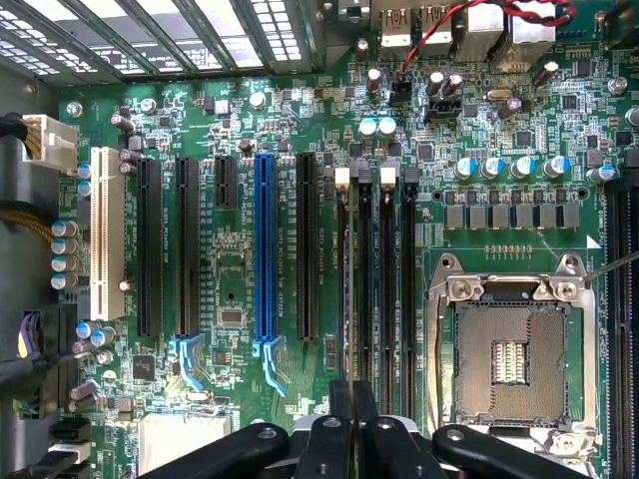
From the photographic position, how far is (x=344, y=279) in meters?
0.19

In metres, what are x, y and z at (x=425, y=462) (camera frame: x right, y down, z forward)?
(0.022, 0.045, 0.080)

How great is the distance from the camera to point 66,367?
19.9cm

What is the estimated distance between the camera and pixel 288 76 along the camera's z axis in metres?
0.20

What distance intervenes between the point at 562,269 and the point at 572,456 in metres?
0.09

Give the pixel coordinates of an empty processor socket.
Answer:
(509, 348)

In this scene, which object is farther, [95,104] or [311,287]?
[95,104]

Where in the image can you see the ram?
(350, 279)

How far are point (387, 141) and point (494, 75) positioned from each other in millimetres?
60

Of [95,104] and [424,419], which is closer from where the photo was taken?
[424,419]

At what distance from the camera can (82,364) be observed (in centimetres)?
20.8

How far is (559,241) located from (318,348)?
0.13 metres

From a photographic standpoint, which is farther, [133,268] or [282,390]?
[133,268]

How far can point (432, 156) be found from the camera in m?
0.19

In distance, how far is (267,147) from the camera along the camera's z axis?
19.9 cm

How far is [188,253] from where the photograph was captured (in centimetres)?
19.7

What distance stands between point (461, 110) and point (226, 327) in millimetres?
156

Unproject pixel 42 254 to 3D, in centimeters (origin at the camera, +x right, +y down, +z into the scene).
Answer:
(-14.5, 0.6, 20.4)

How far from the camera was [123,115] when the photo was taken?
207 mm
